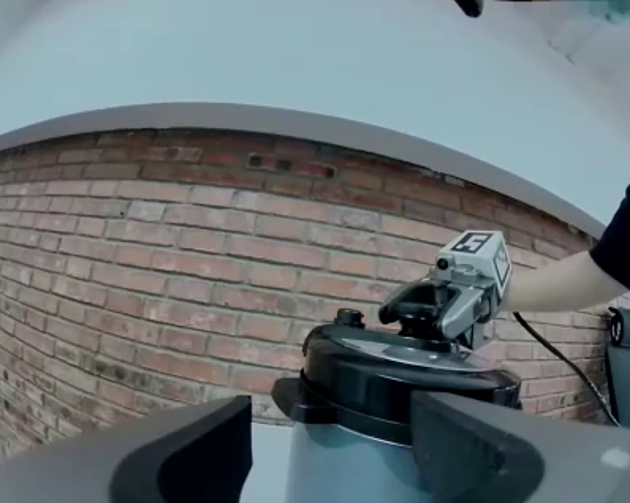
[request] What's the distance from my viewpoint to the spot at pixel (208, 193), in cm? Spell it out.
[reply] fifty-eight centimetres
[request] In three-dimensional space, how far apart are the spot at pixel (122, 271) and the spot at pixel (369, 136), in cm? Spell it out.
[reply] sixty-eight centimetres
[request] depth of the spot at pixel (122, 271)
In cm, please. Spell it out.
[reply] fifty-one centimetres
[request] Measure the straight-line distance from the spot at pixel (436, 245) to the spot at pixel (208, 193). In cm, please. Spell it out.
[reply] sixty centimetres
